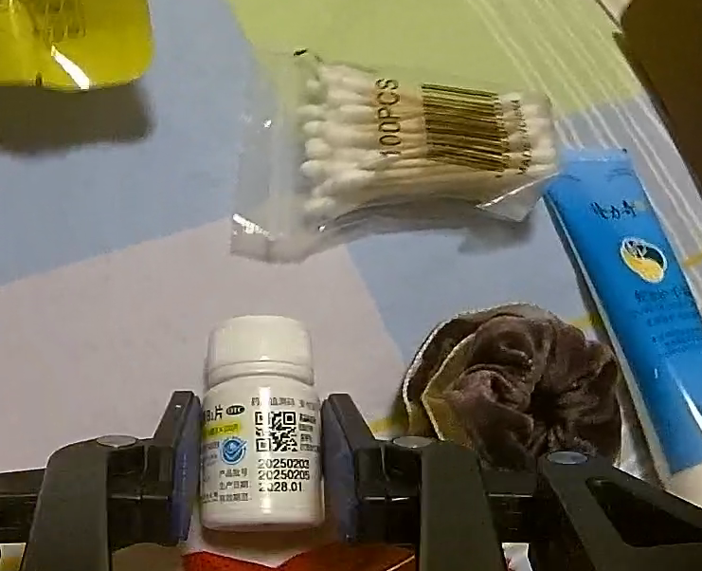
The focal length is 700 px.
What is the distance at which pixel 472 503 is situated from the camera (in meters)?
0.083

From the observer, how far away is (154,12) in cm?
21.2

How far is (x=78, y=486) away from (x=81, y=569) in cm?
1.8

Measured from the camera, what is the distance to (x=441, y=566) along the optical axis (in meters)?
0.070

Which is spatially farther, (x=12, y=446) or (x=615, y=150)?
(x=615, y=150)

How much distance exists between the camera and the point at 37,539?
6.9cm

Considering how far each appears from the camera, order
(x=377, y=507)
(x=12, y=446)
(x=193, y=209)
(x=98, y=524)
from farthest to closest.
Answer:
(x=193, y=209) → (x=12, y=446) → (x=377, y=507) → (x=98, y=524)

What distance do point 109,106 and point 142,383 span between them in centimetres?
8.3

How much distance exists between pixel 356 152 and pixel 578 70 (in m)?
0.120

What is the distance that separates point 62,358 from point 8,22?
0.274 ft

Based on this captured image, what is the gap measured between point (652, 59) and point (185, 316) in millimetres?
205

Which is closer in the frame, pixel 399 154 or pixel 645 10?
pixel 399 154

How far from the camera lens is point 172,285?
17.7 centimetres

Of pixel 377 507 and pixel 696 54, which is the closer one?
pixel 377 507

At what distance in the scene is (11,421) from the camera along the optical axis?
152 mm

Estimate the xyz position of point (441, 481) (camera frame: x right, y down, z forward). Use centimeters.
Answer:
(1.2, 2.5, 8.8)

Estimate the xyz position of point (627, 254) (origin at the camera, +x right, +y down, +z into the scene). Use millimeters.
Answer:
(84, -9, 205)

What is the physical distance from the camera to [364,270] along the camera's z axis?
19.4 cm

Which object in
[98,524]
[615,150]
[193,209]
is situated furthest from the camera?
[615,150]

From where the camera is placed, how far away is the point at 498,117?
0.626 ft

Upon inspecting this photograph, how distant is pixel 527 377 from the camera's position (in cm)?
15.6

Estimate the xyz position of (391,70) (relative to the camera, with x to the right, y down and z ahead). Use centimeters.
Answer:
(1.4, -7.0, 22.7)

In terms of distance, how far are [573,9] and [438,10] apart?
2.61 inches
